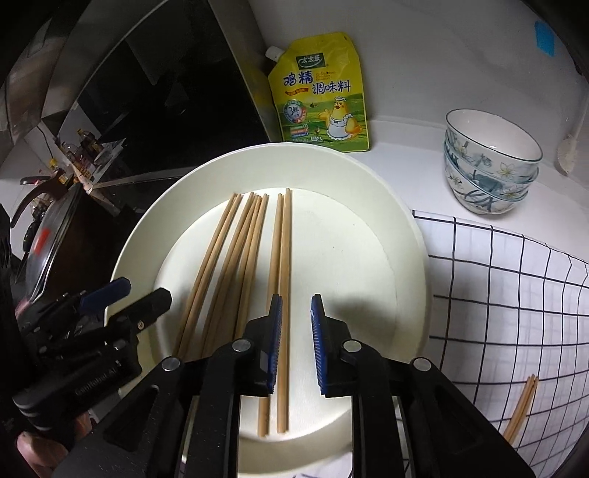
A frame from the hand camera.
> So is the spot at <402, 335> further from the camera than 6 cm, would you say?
Yes
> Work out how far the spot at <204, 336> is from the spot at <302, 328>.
9.2 cm
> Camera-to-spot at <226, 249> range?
23.4 cm
